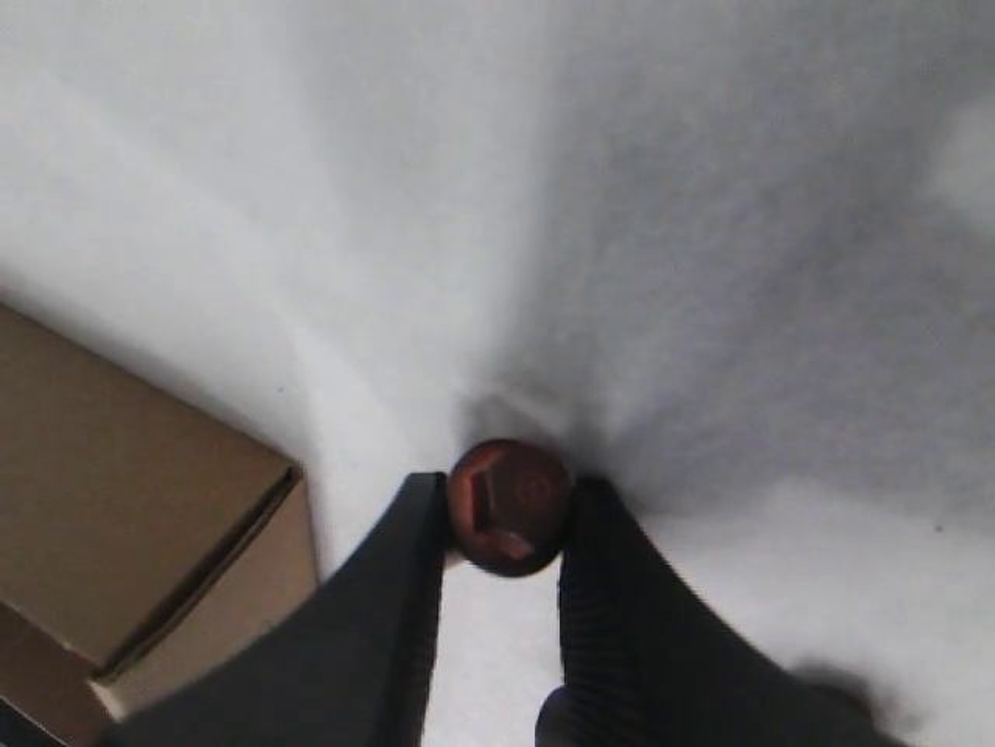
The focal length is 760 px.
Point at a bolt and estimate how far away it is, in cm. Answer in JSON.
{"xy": [509, 505], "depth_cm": 10.7}
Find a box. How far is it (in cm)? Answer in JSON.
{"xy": [142, 498], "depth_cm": 14.5}
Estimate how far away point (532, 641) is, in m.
0.152
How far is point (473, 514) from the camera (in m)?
0.107
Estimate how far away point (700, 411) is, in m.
0.099
